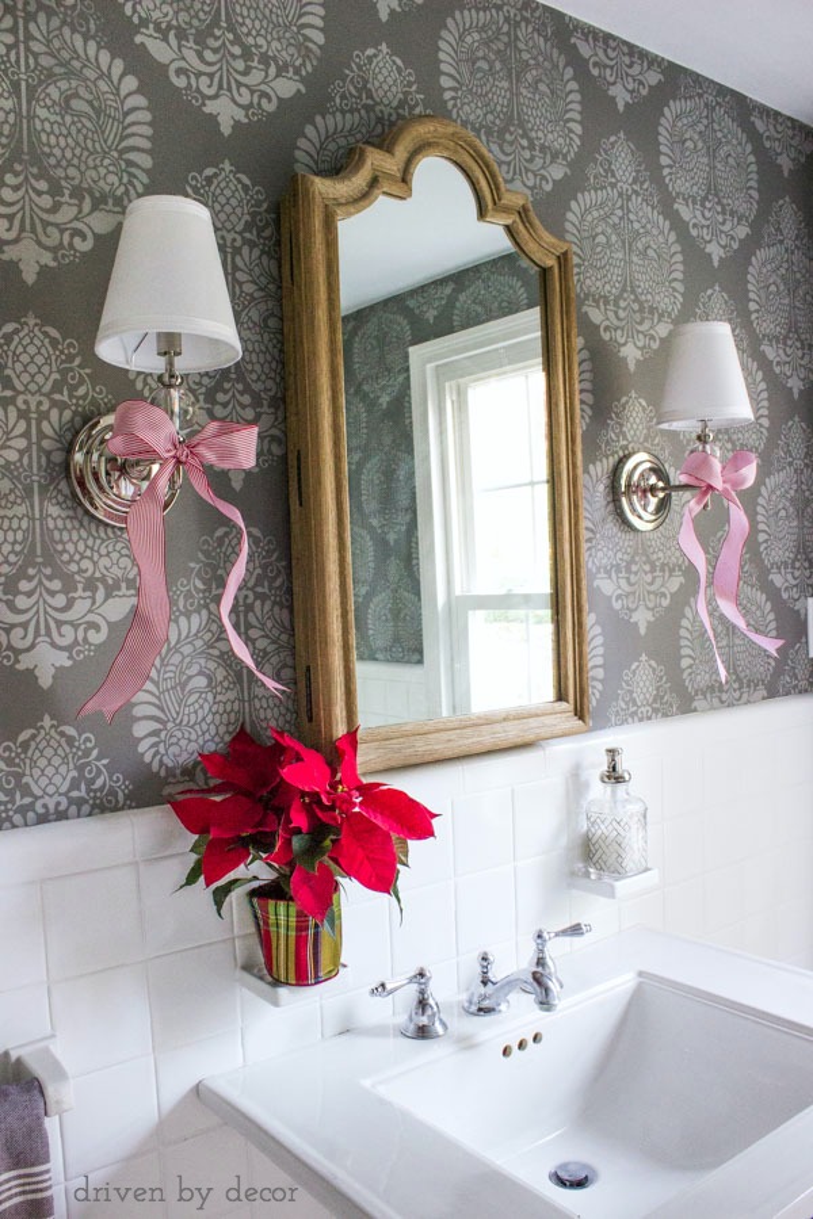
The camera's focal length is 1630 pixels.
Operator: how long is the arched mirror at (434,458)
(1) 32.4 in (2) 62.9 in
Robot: (1)
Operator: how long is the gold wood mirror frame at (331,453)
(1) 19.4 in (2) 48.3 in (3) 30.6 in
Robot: (3)
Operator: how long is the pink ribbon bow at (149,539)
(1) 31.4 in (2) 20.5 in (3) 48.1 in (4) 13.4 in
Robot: (4)
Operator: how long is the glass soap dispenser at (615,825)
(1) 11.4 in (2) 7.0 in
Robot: (2)
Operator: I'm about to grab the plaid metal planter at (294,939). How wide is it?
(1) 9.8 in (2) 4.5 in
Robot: (2)
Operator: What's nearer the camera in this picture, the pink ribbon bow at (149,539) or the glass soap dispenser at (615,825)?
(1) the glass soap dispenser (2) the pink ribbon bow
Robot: (2)
